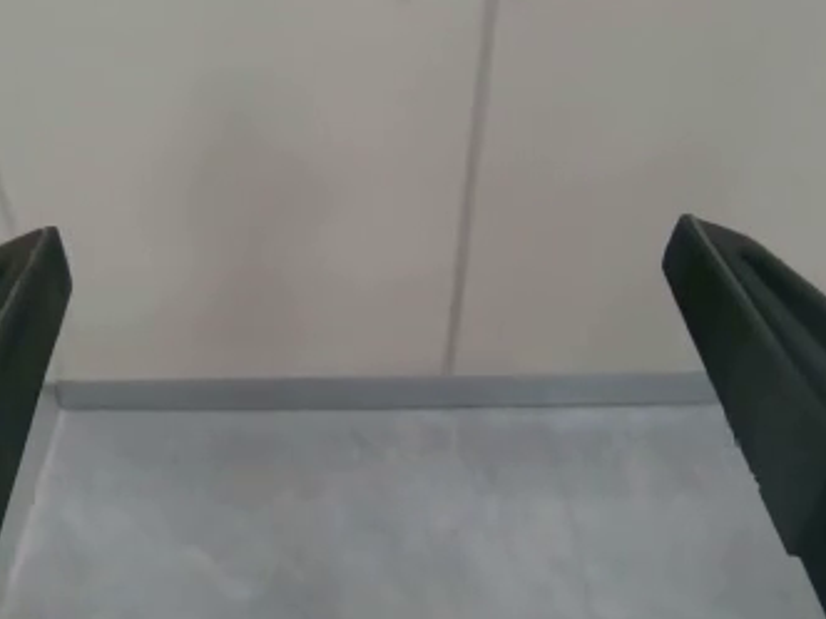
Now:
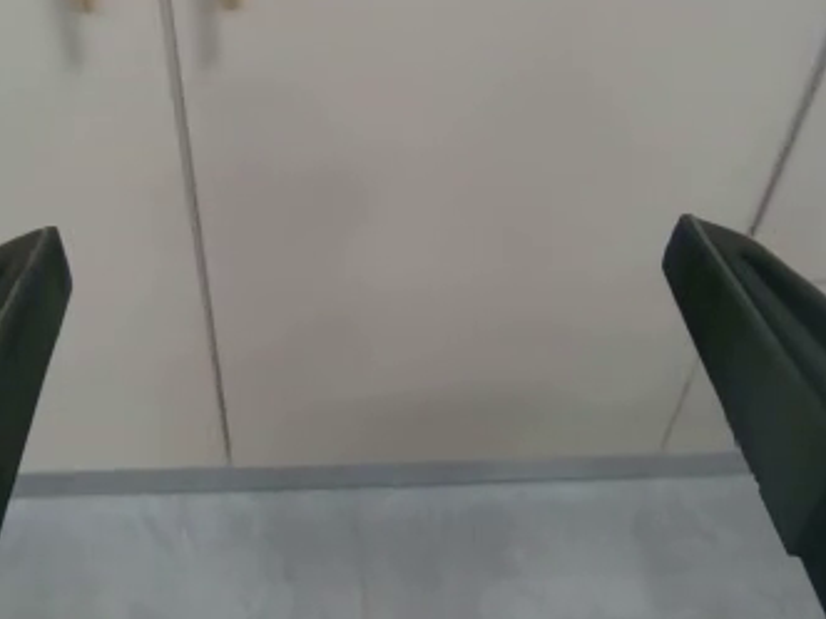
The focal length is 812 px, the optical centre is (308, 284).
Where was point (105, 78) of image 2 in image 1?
[440, 4]
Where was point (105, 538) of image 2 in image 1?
[321, 446]
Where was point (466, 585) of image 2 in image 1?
[652, 486]
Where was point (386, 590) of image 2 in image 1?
[582, 490]
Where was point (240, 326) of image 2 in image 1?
[493, 237]
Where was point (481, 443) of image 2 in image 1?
[674, 355]
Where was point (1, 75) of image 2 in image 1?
[353, 0]
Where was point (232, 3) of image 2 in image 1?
out of view
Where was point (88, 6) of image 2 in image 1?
out of view
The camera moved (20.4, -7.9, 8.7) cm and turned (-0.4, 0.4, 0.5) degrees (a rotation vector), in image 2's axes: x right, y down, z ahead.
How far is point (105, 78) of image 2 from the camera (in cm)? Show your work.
Match in image 1: (440, 4)
Lens distortion: small
Without the rotation = (440, 4) rotated by (0.4, -0.4, -0.5) degrees = (432, -3)
Shift in x = 432 - 105 = 327 px
Pixels from centre = 432 - 308 = 124 px
Depth = (focal length · move right - pixels from centre · move ahead) / shift = (812 · 20.4 - 124 · 8.7) / 327 = (16564.8 - 1078.8) / 327 = 15486 / 327 = 47.4 cm
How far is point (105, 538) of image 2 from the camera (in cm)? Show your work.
Match in image 1: (321, 446)
Lens distortion: small
Without the rotation = (321, 446) rotated by (0.4, -0.4, -0.5) degrees = (317, 440)
Shift in x = 317 - 105 = 212 px
Pixels from centre = 317 - 308 = 9 px
Depth = (focal length · move right - pixels from centre · move ahead) / shift = (812 · 20.4 - 9 · 8.7) / 212 = (16564.8 - 78.3) / 212 = 16486.5 / 212 = 77.8 cm
